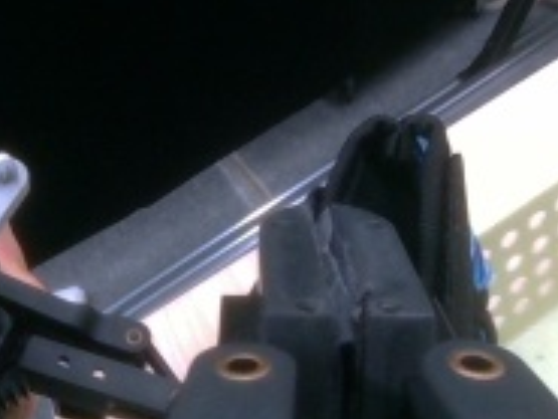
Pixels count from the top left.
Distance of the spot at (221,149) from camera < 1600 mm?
Yep
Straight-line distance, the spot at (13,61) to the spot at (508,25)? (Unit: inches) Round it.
32
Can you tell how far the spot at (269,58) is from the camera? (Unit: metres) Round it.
1.00
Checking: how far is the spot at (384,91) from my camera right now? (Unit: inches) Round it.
49
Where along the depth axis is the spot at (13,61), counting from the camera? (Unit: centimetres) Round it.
81
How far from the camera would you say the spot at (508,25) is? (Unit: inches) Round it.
45
